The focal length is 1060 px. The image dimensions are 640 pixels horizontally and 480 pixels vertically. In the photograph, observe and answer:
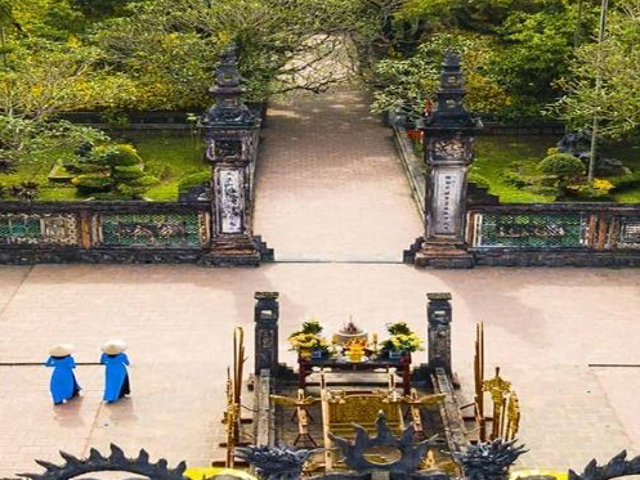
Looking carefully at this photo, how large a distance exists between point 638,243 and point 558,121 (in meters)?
12.5

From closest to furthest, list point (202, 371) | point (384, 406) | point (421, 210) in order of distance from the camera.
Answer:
point (384, 406)
point (202, 371)
point (421, 210)

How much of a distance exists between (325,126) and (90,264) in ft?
48.0

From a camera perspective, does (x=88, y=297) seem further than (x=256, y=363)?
Yes

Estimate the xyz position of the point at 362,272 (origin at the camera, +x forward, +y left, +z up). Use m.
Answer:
(21.24, -0.85, -0.64)

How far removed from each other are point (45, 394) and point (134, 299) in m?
3.88

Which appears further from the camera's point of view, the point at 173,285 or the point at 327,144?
the point at 327,144

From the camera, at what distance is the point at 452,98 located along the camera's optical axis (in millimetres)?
20333

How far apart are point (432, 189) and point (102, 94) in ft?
37.8

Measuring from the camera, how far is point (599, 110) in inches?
989

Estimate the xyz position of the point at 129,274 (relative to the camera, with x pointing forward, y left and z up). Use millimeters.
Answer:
(20957, 3720, -679)

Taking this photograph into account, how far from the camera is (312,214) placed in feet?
82.8

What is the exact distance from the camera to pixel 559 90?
99.9 ft

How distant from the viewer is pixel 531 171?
1179 inches

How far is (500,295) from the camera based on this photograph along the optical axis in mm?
20084

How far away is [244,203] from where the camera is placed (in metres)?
21.0

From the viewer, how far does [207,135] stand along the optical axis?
2056 centimetres

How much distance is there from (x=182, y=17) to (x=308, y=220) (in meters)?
9.60

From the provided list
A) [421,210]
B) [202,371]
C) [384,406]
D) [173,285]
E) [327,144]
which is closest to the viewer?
[384,406]

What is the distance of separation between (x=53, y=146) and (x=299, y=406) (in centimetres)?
1312

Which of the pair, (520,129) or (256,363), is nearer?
(256,363)

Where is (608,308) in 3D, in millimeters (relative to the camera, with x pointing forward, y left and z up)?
(19515, -5343, -1264)

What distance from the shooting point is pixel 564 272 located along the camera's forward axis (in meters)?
21.2
